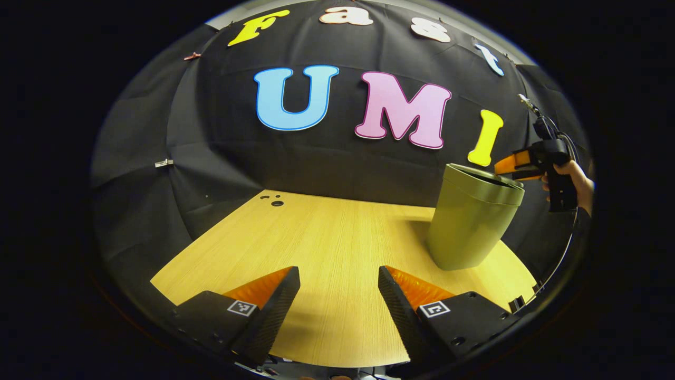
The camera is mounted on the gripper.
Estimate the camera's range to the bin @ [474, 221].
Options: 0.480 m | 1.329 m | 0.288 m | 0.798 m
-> 0.288 m
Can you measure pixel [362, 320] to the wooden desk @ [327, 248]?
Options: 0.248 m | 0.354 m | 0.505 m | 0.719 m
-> 0.248 m
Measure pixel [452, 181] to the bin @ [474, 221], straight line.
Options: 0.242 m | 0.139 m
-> 0.139 m
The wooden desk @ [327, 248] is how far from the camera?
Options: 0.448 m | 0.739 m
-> 0.448 m
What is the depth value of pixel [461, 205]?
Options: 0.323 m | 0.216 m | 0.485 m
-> 0.323 m
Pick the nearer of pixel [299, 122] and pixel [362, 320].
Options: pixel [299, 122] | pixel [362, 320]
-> pixel [362, 320]
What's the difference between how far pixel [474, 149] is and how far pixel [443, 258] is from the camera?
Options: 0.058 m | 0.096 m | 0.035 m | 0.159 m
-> 0.159 m
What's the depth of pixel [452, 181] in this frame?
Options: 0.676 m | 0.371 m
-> 0.371 m
